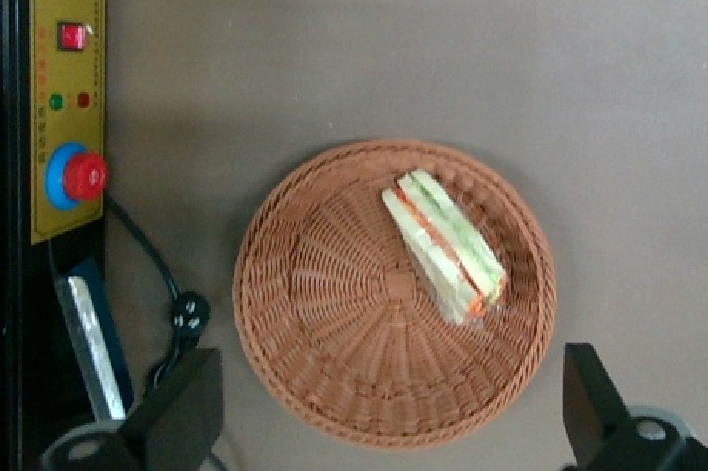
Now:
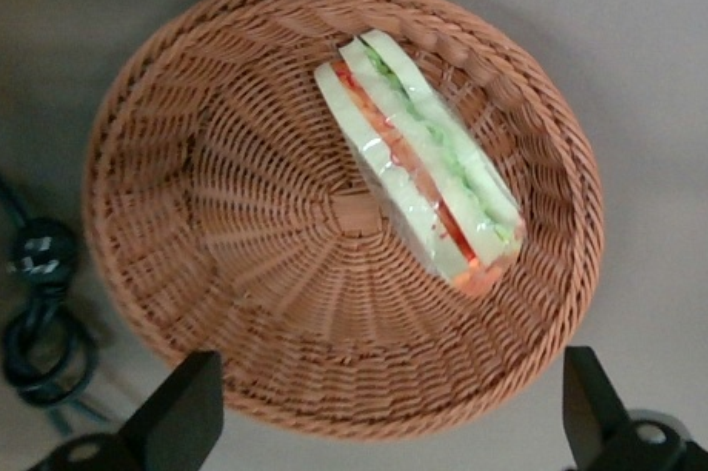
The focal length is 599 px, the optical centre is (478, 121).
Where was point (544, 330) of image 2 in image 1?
[520, 362]
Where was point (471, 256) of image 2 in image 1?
[478, 292]
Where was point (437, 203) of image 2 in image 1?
[458, 263]
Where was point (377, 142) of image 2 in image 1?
[422, 232]
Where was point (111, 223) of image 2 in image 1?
[249, 288]
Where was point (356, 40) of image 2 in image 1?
[407, 175]
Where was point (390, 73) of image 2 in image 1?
[428, 194]
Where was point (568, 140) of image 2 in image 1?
[532, 234]
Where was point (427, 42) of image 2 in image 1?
[449, 177]
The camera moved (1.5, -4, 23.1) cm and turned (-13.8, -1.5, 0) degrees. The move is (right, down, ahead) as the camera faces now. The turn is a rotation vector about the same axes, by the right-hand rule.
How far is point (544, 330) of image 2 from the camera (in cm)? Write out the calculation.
Match in image 1: (520, 362)
Lens distortion: small
With the camera's turn undone = (520, 362) rotated by (13.8, 1.5, 0) degrees = (533, 207)
Parallax in y = 207 − 330 = -123 px
Pixels from centre = 207 − 121 = 86 px
Depth = (focal length × move down − pixels from centre × move ahead) ÷ parallax = (599 × (-4) − 86 × 23.1) ÷ (-123) = (-2396 − 1986.6) ÷ (-123) = -4382.6 ÷ (-123) = 35.6 cm
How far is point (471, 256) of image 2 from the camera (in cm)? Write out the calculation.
Match in image 1: (478, 292)
Lens distortion: small
With the camera's turn undone = (478, 292) rotated by (13.8, 1.5, 0) degrees = (493, 143)
Parallax in y = 143 − 256 = -113 px
Pixels from centre = 143 − 121 = 22 px
Depth = (focal length × move down − pixels from centre × move ahead) ÷ parallax = (599 × (-4) − 22 × 23.1) ÷ (-113) = (-2396 − 508.2) ÷ (-113) = -2904.2 ÷ (-113) = 25.7 cm
